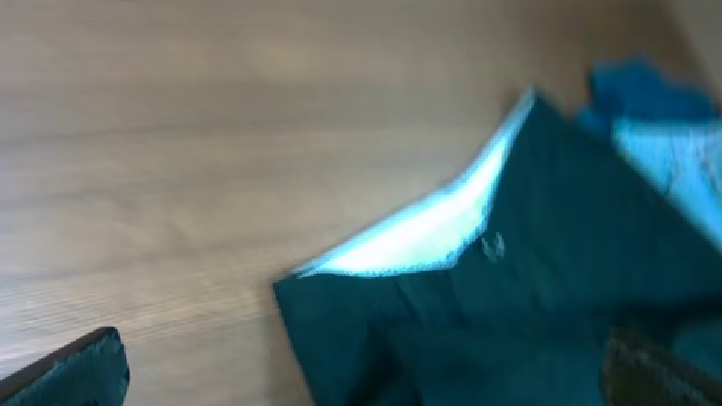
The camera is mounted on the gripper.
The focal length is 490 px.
<question>How much distance separates the camera from point column 56, row 365? Measure in mm. Roughly is fine.</question>
<answer>77 mm.</answer>
<question>From the camera, how far is point column 511, row 223? Measure in mm. Roughly is fine.</question>
<answer>512 mm.</answer>
<question>How far from the camera would you say point column 31, row 2 is? Measure in mm. Roughly is fine.</question>
<answer>379 mm.</answer>
